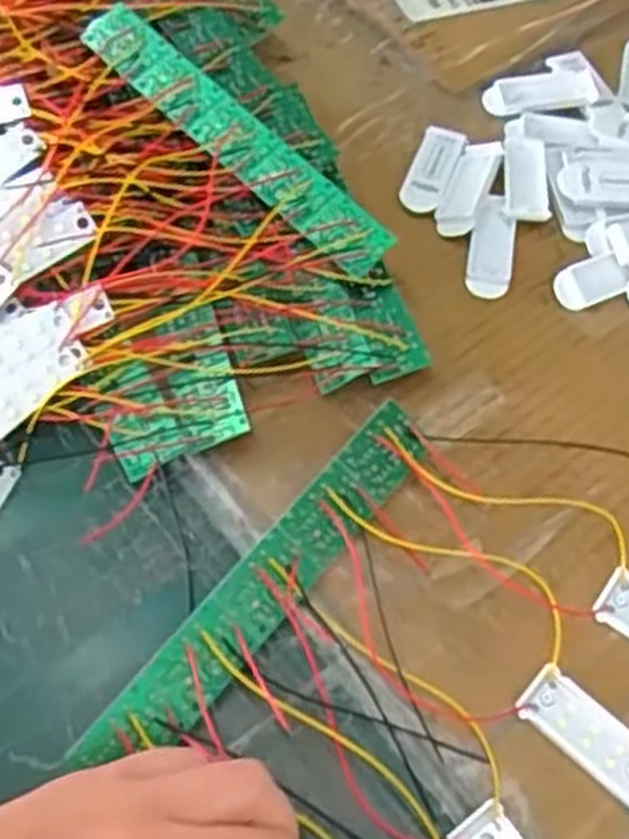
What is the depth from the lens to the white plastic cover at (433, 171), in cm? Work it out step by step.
Edge pixels: (449, 129), (411, 213)
Real size across the view ≈ 4.5 cm
Apparent size = √((449 − 411)² + (213 − 129)²) = 92 px
Focal length ≈ 980 px
Depth = focal length × real size / apparent size = 980 × 4.5 / 92 = 47.9 cm
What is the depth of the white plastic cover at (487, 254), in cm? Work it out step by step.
Edge pixels: (499, 195), (485, 301)
Real size across the view ≈ 4.8 cm
Apparent size = √((499 − 485)² + (301 − 195)²) = 107 px
Depth = focal length × real size / apparent size = 980 × 4.8 / 107 = 44.0 cm
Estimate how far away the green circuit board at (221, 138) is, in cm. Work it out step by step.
Edge pixels: (95, 19), (380, 262)
Real size across the view ≈ 16.5 cm
Apparent size = √((380 − 95)² + (262 − 19)²) = 375 px
Depth = focal length × real size / apparent size = 980 × 16.5 / 375 = 43.1 cm
